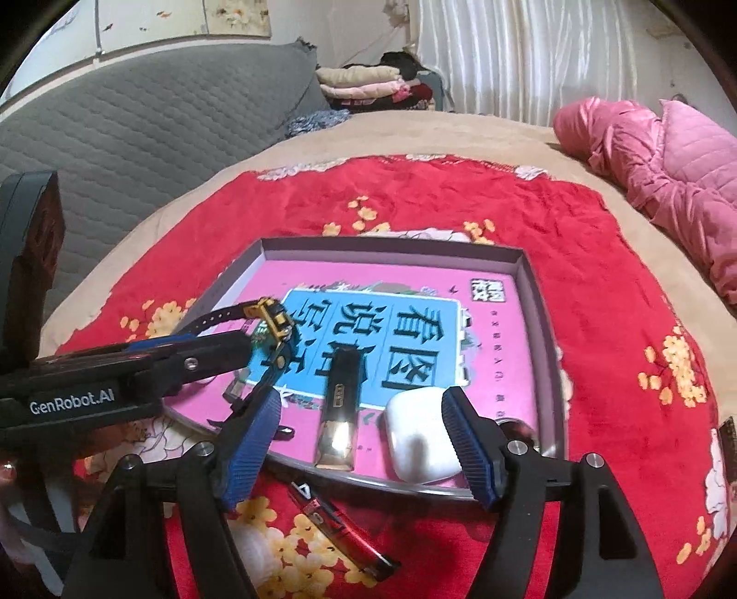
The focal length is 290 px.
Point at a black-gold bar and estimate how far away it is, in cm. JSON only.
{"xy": [339, 419], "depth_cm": 15.5}
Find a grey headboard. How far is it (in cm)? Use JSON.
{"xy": [239, 102], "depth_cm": 80.8}
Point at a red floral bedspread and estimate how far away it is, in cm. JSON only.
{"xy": [581, 273], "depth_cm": 25.1}
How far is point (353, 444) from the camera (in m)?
0.149
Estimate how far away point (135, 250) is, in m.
0.445
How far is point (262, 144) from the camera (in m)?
0.975
